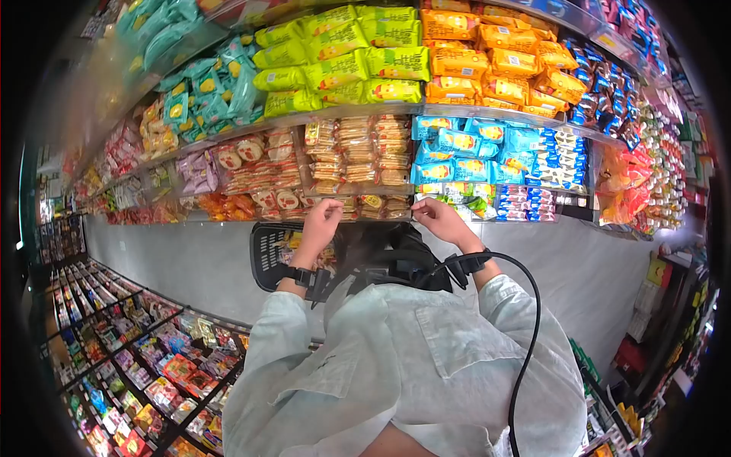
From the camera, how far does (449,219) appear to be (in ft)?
1.514

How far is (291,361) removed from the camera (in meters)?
0.359

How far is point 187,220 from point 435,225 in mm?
1262

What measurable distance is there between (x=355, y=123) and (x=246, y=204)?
0.529 m

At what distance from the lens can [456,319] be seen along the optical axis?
297 mm

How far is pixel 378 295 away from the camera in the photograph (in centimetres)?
40.0

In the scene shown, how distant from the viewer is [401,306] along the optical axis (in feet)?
1.223

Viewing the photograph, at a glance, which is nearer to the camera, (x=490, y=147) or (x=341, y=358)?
(x=341, y=358)

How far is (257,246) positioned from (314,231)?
0.840 meters

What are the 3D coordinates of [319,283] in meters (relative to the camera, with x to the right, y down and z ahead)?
(-0.108, 0.113, 0.485)

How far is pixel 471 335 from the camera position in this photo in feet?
0.856

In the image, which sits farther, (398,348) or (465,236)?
(465,236)

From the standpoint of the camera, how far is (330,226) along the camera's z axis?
49.1cm

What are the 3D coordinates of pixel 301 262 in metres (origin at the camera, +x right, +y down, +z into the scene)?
(-0.137, 0.064, 0.451)

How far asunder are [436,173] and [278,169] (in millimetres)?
441

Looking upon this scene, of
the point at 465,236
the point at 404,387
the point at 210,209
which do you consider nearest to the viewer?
the point at 404,387

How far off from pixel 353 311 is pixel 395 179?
35.3 cm

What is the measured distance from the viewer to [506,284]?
37.5 cm

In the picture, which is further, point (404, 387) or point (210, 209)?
point (210, 209)

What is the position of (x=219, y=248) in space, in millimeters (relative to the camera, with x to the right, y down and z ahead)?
(-1204, 147, 1589)

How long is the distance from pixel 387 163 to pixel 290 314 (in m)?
0.433

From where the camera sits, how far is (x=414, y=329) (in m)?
0.309

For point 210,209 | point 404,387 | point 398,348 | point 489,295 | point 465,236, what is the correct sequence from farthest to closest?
point 210,209
point 465,236
point 489,295
point 398,348
point 404,387
